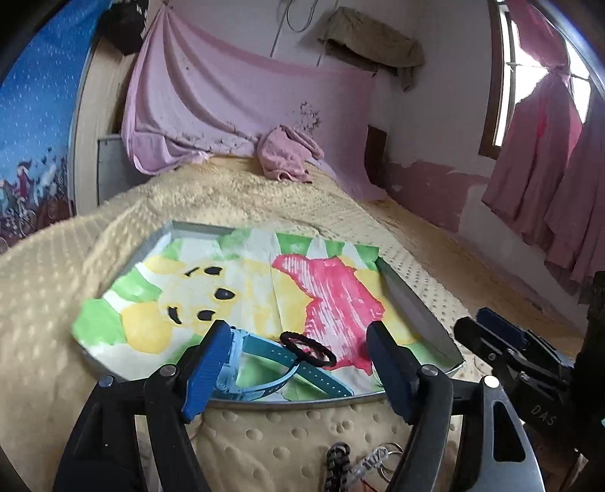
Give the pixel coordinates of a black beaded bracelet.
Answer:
[308, 346]

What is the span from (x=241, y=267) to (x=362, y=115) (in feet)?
5.497

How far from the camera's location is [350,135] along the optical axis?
1465mm

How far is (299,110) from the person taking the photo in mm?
1317

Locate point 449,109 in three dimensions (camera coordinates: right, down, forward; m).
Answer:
(0.928, -0.956, 0.973)

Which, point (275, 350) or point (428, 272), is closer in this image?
point (275, 350)

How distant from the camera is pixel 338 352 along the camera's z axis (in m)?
0.215

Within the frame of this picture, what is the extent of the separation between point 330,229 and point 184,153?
34.93 inches

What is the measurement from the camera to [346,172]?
1.490 m

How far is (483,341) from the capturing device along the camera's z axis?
0.109 m

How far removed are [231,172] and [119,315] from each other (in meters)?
0.877

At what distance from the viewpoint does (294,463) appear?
0.106m

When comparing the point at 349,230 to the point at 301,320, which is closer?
the point at 301,320

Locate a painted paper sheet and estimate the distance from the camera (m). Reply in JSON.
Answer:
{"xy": [245, 280], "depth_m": 0.278}

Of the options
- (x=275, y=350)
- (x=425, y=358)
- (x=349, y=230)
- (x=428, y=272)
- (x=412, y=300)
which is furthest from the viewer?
(x=428, y=272)

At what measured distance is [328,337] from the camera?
0.230m

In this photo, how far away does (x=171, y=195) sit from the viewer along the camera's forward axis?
46.3cm

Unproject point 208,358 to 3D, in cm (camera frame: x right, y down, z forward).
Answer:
(-3.5, 3.7, 8.1)

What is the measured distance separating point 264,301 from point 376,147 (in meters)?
1.713

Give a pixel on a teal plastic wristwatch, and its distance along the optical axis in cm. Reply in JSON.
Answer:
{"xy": [265, 363], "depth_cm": 17.9}
